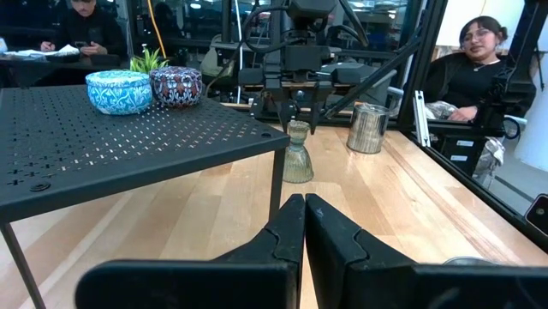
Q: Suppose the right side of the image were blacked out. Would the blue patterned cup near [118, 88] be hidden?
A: no
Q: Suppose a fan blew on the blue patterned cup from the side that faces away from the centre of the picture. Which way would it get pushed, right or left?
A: right
